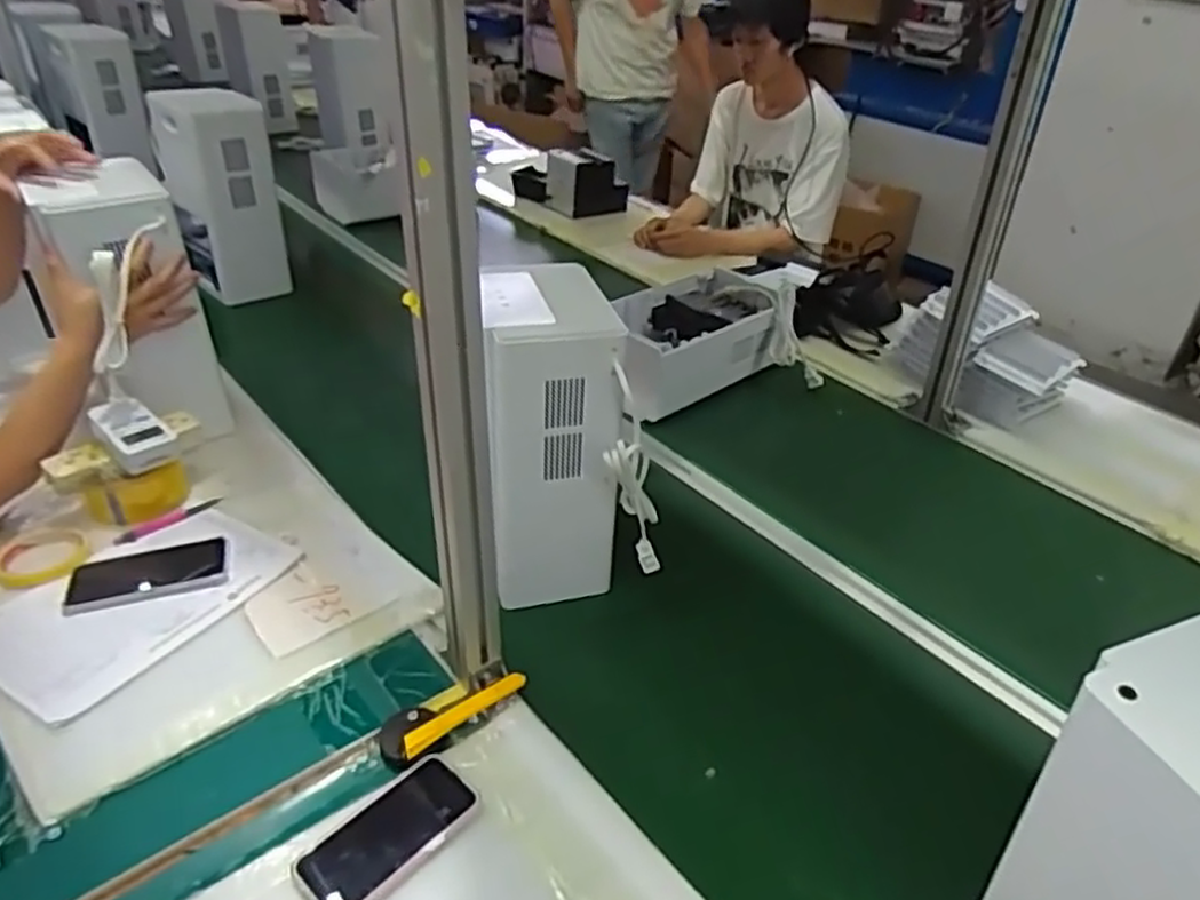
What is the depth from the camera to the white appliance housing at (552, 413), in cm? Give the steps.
Edges: (550, 264), (567, 600)
Real span parallel to the image plane ≈ 39.4 cm
Apparent span = √((567 - 550)² + (600 - 264)²) = 336 px
Focal length ≈ 830 px
Depth = focal length · real span / apparent span = 830 · 39.4 / 336 = 97.3 cm
